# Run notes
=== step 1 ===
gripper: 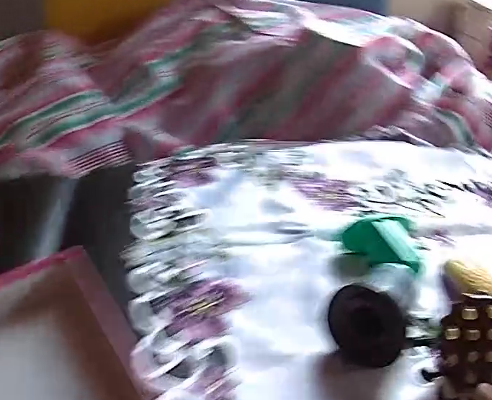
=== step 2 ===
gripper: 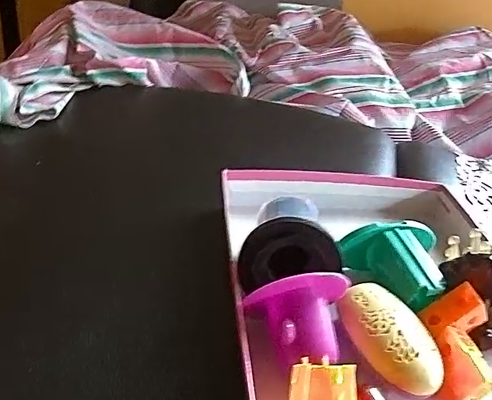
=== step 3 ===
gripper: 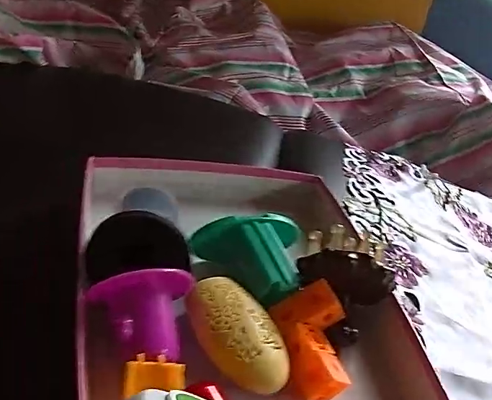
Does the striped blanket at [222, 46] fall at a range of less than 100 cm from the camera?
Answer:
yes
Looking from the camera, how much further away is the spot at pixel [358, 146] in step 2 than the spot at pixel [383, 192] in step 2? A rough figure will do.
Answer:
14 cm
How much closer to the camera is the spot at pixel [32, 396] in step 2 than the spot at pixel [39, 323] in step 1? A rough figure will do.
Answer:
8 cm
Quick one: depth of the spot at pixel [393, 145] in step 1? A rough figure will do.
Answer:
54 cm
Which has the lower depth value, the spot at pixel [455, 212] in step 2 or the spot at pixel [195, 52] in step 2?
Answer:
the spot at pixel [455, 212] in step 2
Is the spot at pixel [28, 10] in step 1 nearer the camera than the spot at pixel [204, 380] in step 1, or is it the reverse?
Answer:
the spot at pixel [204, 380] in step 1
